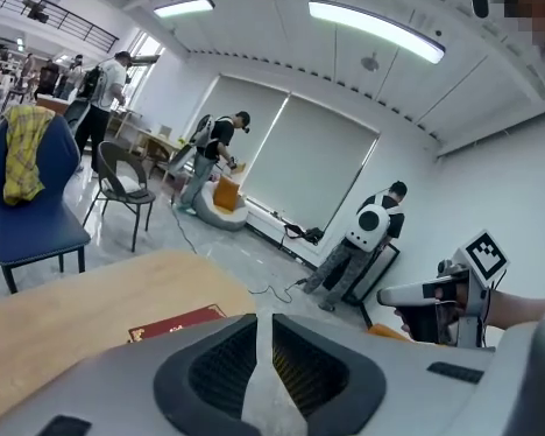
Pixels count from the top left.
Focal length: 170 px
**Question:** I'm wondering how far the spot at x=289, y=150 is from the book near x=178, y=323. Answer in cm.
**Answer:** 302.4

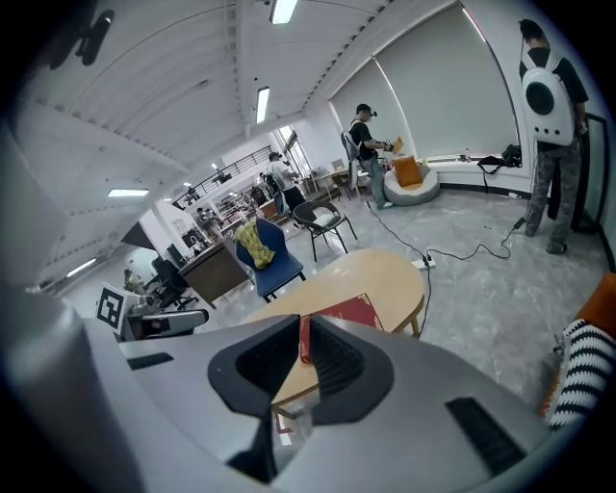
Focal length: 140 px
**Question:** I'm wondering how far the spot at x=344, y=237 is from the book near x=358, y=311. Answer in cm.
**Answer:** 160.1

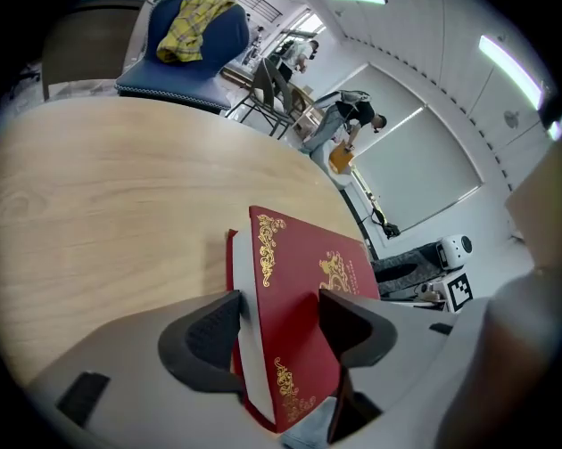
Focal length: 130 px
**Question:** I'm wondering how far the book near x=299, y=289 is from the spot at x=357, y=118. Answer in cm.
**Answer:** 224.6

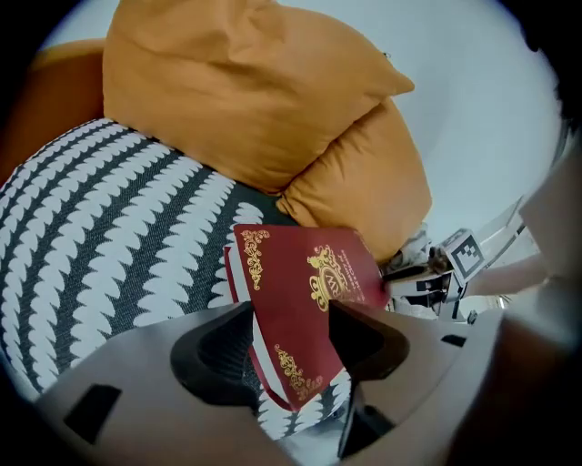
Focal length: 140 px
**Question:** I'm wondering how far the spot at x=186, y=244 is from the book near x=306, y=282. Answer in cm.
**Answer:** 14.0

